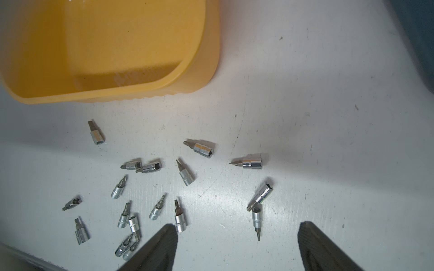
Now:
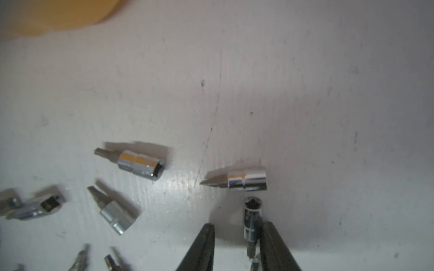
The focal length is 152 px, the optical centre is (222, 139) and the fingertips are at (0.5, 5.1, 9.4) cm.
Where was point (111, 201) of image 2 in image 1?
[184, 168]
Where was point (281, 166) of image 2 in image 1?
[270, 159]
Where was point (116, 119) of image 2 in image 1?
[194, 128]
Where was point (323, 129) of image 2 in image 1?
[293, 142]
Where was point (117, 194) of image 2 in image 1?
[187, 166]
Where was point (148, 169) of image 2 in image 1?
[206, 152]
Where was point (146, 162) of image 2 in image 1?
[206, 149]
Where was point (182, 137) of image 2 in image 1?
[223, 139]
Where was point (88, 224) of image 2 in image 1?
[169, 181]
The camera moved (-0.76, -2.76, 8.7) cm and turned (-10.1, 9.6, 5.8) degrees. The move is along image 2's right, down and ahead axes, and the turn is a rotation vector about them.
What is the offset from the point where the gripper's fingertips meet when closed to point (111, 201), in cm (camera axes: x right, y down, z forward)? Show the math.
Match in image 1: (184, 168)
Lens distortion: small
Without the rotation = (184, 168) rotated by (10.1, -9.6, -5.8) degrees = (159, 147)
Shift in y = 147 - 201 = -54 px
Pixels from centre = 147 - 139 = 8 px
Depth = (focal length · move down - pixels from centre · move ahead) / shift = (152 · (-2.76) - 8 · 8.7) / (-54) = (-419.52 - 69.6) / (-54) = -489.12 / (-54) = 9.1 cm
Right of the camera ≈ -6.6 cm
Down from the camera ≈ 3.5 cm
From the fingertips = (right, down, depth) - fingertips = (-6.6, 3.5, 9.1) - (0.5, 5.1, 9.4) = (-7.1, -1.6, -0.3) cm
If I closed now, would that point be between the fingertips? no
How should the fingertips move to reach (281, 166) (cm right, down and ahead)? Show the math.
Match in image 1: (270, 159)
Lens distortion: small
Without the rotation = (270, 159) rotated by (10.1, -9.6, -5.8) degrees = (243, 128)
Shift in x = 243 - 281 = -38 px
Pixels from centre = 243 - 222 = 21 px
Depth = (focal length · move right - pixels from centre · move ahead) / shift = (152 · (-0.76) - 21 · 8.7) / (-38) = (-115.52 - 182.7) / (-38) = -298.22 / (-38) = 7.8 cm
Right of the camera = (x - centre x) · depth / focal length = (281 - 222) · 7.8 / 152 = 3.0 cm
Down from the camera = (y - centre y) · depth / focal length = (166 - 139) · 7.8 / 152 = 1.4 cm
From the fingertips = (right, down, depth) - fingertips = (3.0, 1.4, 7.8) - (0.5, 5.1, 9.4) = (2.5, -3.7, -1.6) cm
If I closed now, would that point be between the fingertips? no
